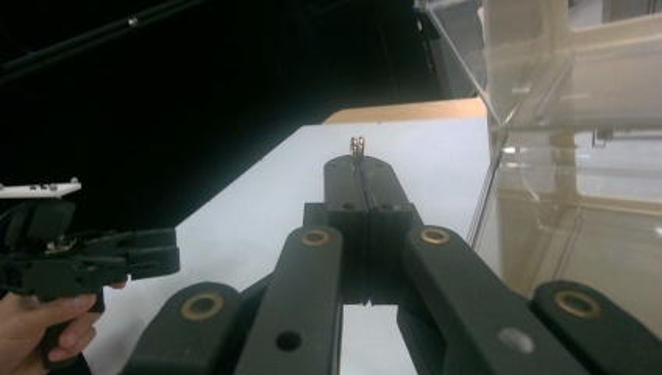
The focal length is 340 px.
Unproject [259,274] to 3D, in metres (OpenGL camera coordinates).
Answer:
(-0.076, -0.093, -0.364)

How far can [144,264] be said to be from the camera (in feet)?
0.961

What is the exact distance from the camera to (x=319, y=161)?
21.39 inches

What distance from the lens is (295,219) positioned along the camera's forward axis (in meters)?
0.426

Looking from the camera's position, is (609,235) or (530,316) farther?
(609,235)

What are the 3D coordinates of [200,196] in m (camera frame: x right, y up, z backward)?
(-0.496, -0.034, -1.295)

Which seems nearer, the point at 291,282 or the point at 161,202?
the point at 291,282

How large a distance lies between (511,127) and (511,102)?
0.013 m

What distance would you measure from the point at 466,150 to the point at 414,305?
0.366 meters

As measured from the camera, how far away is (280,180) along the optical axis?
542mm

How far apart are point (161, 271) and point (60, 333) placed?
95 mm

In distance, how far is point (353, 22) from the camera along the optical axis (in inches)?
56.18

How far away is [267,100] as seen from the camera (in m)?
1.390

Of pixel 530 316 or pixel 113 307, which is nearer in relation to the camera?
pixel 530 316

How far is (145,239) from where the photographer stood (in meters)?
0.359

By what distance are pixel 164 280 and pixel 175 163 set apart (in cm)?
88.6

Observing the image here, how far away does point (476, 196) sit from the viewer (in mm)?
333

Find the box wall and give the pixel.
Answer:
(576, 157)
